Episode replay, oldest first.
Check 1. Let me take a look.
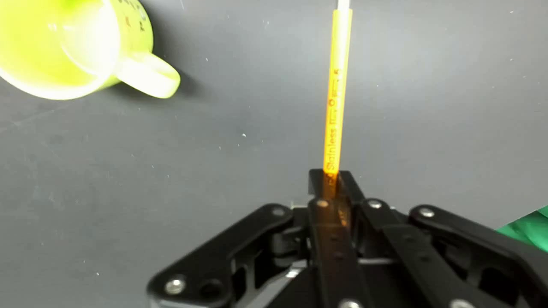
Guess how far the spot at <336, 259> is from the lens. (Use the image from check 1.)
roughly 8.8 centimetres
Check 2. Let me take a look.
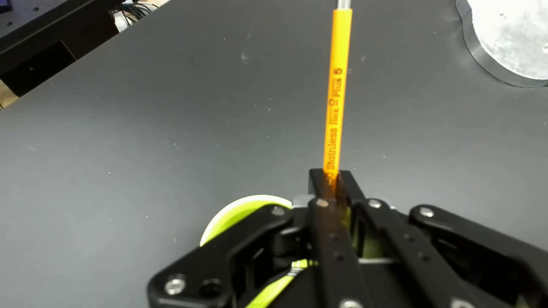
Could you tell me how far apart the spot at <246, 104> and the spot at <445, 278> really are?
roughly 29.7 centimetres
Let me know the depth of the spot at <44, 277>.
roughly 27.2 centimetres
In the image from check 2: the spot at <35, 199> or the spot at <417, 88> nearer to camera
the spot at <35, 199>
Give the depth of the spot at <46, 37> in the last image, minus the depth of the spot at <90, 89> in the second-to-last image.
14.5 centimetres
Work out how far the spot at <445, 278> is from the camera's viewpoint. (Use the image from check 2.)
roughly 7.8 centimetres
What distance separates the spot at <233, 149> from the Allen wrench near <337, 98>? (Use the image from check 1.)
roughly 19.9 centimetres
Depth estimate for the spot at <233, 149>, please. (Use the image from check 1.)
roughly 33.1 centimetres
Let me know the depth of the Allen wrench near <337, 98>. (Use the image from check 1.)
roughly 14.8 centimetres
